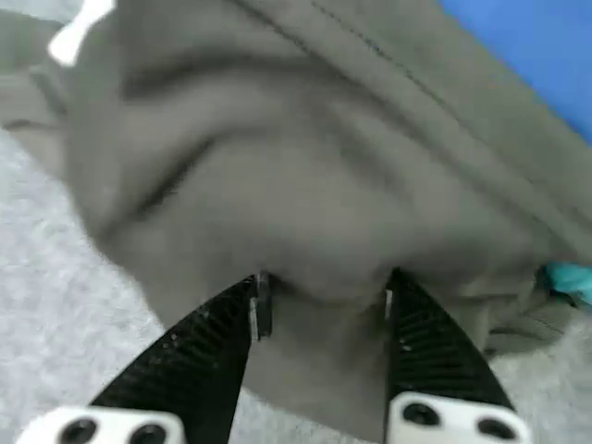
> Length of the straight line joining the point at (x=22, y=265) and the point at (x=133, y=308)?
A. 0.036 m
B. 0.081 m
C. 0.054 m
C
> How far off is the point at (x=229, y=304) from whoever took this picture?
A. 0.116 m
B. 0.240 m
A
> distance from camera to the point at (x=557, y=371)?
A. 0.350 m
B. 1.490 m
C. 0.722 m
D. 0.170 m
D
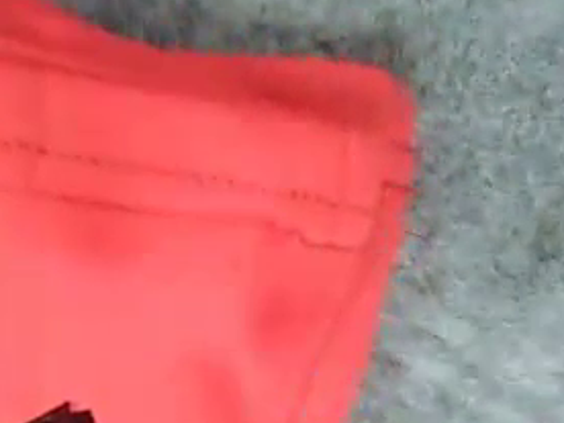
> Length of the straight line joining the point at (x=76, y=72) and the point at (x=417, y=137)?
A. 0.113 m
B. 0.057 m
B
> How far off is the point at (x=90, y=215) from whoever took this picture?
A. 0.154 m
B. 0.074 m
A
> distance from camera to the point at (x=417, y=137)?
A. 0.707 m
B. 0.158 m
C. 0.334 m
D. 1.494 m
B
